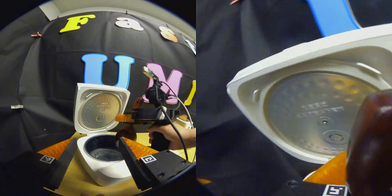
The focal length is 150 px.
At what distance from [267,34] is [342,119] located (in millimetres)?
528

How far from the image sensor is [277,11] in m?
0.41

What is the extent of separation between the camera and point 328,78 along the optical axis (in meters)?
0.14

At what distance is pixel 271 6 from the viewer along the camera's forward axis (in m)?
0.42

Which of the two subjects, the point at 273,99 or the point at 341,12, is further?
the point at 341,12

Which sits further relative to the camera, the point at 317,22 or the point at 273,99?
the point at 317,22

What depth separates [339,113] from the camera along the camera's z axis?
161 millimetres

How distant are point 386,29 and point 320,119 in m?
0.14

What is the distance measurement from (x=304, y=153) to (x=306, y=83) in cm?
17.0

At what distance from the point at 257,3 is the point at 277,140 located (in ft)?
1.89

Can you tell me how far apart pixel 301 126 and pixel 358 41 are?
14.8cm

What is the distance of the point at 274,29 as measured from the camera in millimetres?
486

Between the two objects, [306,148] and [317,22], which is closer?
[306,148]

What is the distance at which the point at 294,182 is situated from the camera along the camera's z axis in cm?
8.4

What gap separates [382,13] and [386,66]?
18.1 cm

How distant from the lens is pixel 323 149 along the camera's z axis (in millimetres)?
232

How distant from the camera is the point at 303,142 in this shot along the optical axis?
0.23 meters

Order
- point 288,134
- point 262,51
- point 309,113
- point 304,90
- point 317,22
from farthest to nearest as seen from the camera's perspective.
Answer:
point 262,51 > point 317,22 > point 288,134 > point 309,113 > point 304,90

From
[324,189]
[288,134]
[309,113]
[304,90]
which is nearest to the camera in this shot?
[324,189]

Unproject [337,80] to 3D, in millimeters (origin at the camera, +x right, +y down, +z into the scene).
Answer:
(41, -19, 134)

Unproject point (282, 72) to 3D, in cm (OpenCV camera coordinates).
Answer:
(-1.3, -2.8, 14.8)

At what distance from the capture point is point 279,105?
0.19m

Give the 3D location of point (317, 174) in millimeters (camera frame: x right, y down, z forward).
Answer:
(10, 65, 96)
